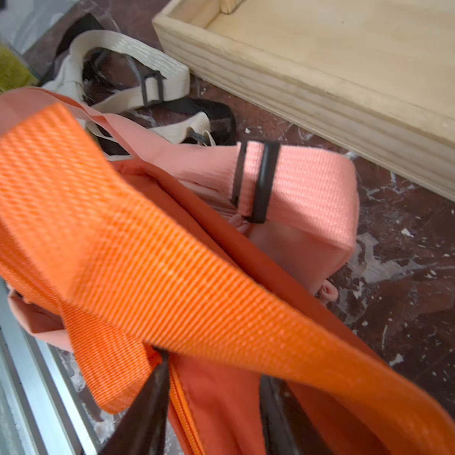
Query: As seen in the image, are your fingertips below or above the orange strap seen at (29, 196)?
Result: Below.
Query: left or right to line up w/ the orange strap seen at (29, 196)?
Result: Left.
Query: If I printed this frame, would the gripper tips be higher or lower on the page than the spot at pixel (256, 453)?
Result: Higher.
